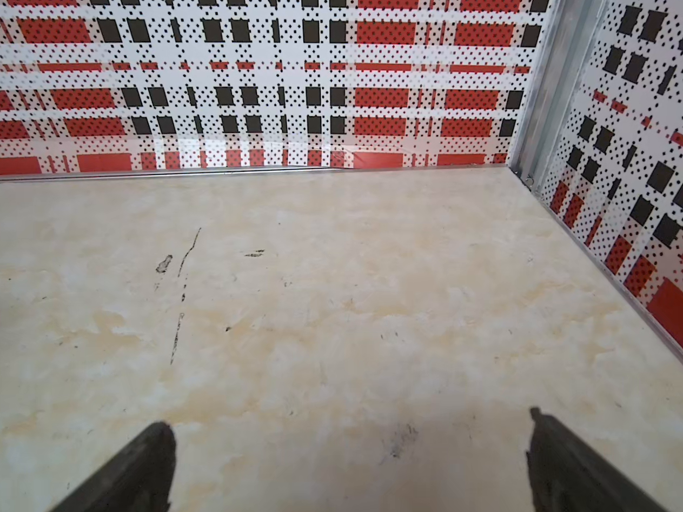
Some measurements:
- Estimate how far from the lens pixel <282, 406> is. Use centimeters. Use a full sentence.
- In camera coordinates, pixel <282, 406> has a depth of 22.7 centimetres.
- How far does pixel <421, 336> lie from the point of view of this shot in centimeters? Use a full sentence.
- The image puts pixel <421, 336> at a depth of 26.9 centimetres.
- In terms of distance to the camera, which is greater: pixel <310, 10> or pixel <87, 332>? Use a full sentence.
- Measured from the camera, the farther of pixel <310, 10> and pixel <87, 332> is pixel <310, 10>.
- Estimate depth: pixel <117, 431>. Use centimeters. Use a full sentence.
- Pixel <117, 431> sits 21.6 centimetres from the camera.
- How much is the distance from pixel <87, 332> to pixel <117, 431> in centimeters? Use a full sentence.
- Between pixel <87, 332> and pixel <117, 431>, the distance is 9.2 centimetres.
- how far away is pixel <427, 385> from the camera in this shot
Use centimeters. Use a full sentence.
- The image puts pixel <427, 385> at a depth of 23.8 centimetres.
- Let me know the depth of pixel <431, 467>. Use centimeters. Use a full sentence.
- The estimated depth of pixel <431, 467> from the camera is 20.0 centimetres.
